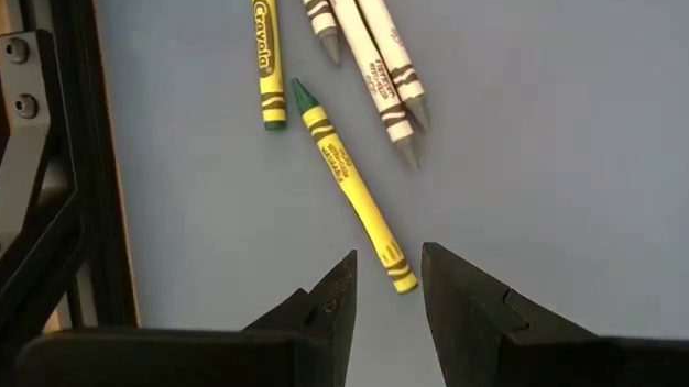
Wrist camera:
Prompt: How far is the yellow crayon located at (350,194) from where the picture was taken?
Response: Maybe 0.139 meters.

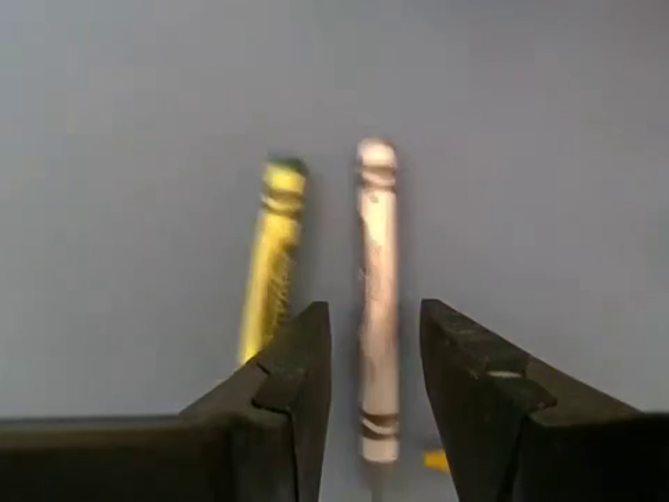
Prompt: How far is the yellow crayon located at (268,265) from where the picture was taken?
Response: Maybe 0.108 meters.

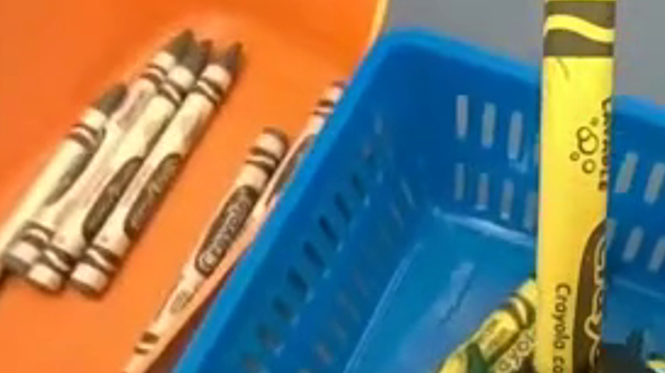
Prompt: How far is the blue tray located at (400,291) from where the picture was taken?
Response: Maybe 0.212 meters.

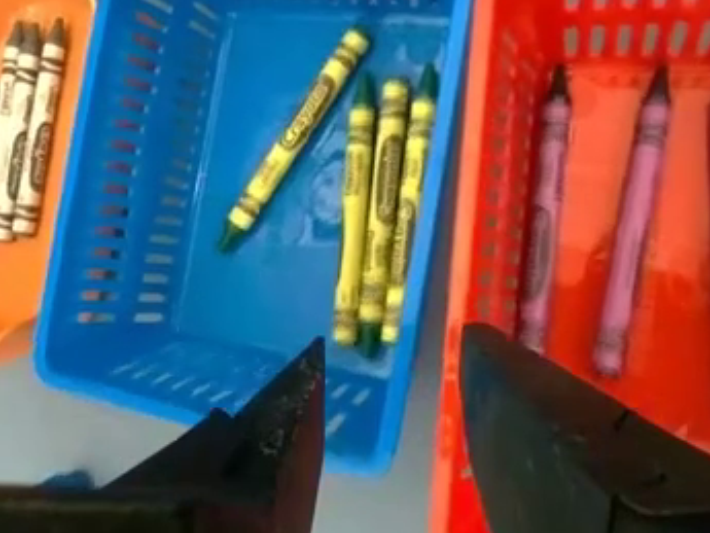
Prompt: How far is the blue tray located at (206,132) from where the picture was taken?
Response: Maybe 0.242 meters.

